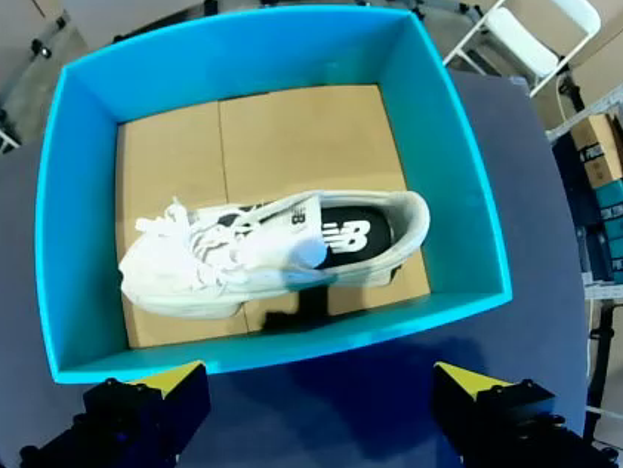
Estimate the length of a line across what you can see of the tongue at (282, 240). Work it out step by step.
Real span ≈ 4.3 cm
Endpoints: (282, 211), (282, 267)
Apparent span = 267 − 211 = 56 px
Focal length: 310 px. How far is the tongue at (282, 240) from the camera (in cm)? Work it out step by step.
Depth = focal length × real span ÷ apparent span = 310 × 4.3 ÷ 56 = 23.8 cm
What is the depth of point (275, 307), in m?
0.326
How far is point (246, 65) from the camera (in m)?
0.294
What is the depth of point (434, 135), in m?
0.279
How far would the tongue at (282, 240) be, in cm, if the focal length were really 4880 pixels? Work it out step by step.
Depth = focal length × real span ÷ apparent span = 4880 × 4.3 ÷ 56 = 374.7 cm
